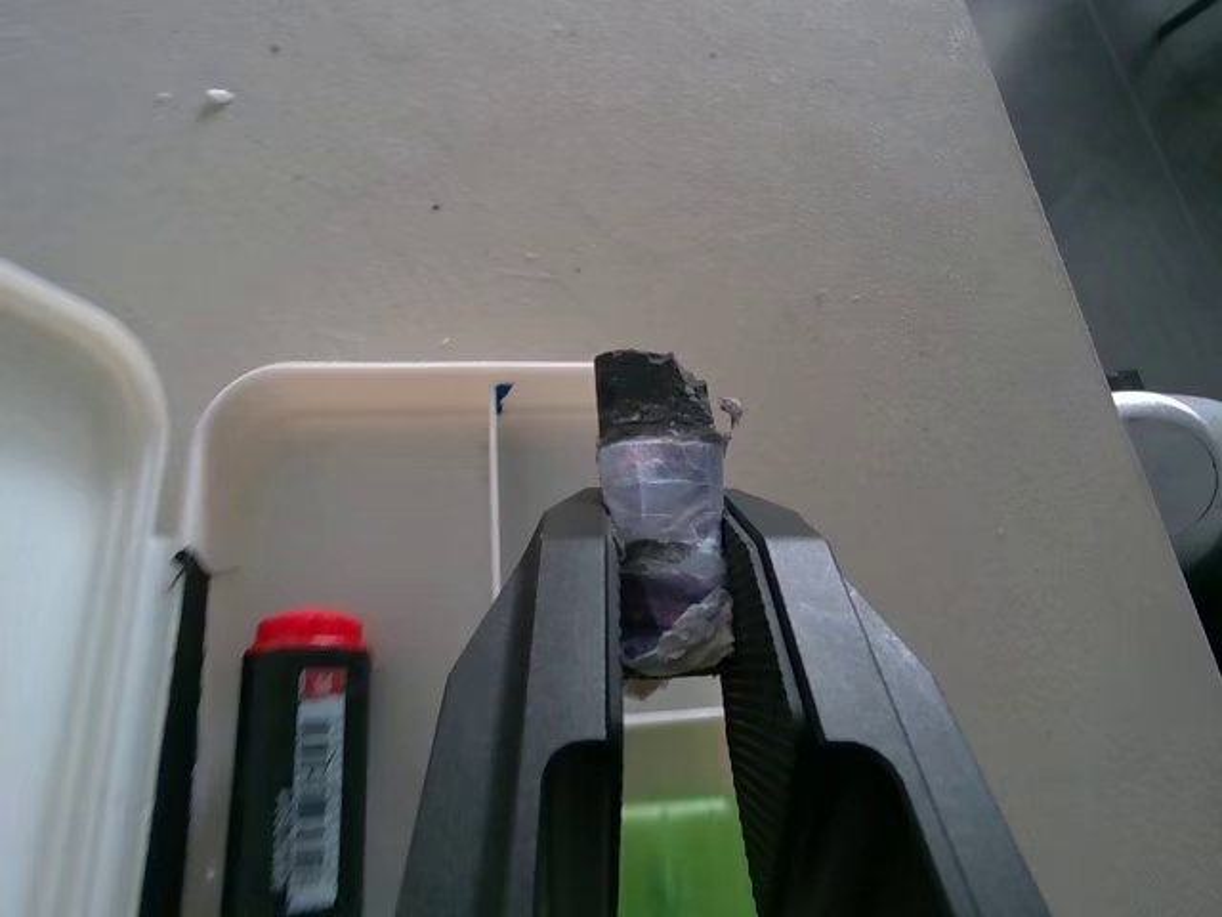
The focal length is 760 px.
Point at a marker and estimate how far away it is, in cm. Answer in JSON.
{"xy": [657, 524], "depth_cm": 8.7}
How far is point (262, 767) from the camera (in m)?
0.124
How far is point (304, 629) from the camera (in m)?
0.132
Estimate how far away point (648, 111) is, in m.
0.212
